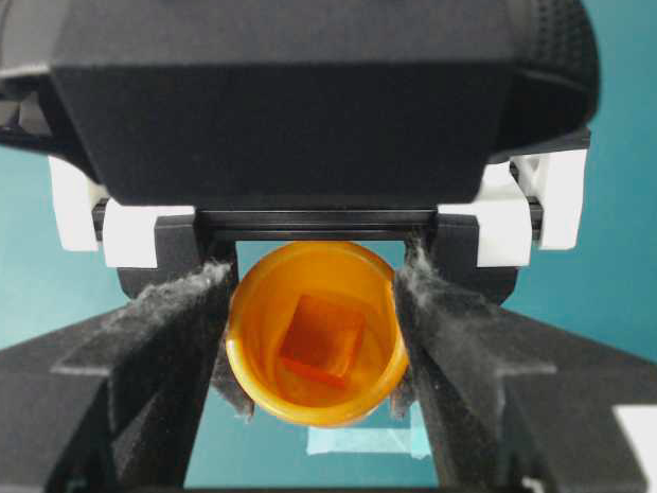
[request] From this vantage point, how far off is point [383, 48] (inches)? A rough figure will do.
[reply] 3 inches
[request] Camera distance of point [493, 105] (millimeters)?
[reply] 80 millimeters
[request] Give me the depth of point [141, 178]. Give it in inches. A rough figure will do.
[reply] 4 inches
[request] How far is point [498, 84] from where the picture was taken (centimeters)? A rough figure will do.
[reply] 8 centimeters
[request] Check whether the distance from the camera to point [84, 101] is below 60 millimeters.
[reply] No
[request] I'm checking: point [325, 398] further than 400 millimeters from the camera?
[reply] No
